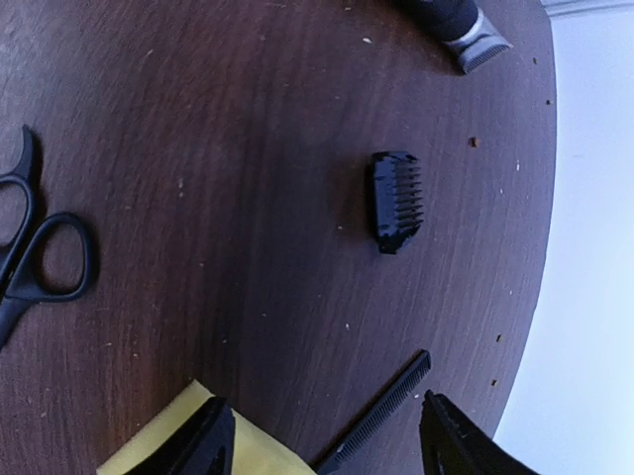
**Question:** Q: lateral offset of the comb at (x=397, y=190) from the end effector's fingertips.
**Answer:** Right 3.9 centimeters.

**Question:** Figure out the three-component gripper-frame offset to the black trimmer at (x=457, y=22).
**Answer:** Right 8.4 centimeters, up 14.2 centimeters and forward 15.0 centimeters.

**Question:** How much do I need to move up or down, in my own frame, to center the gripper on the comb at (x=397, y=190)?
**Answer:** Up 3.7 centimeters.

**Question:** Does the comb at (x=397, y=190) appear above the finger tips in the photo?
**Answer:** Yes.

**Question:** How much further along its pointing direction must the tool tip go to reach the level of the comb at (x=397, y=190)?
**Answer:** 11.2 centimeters.

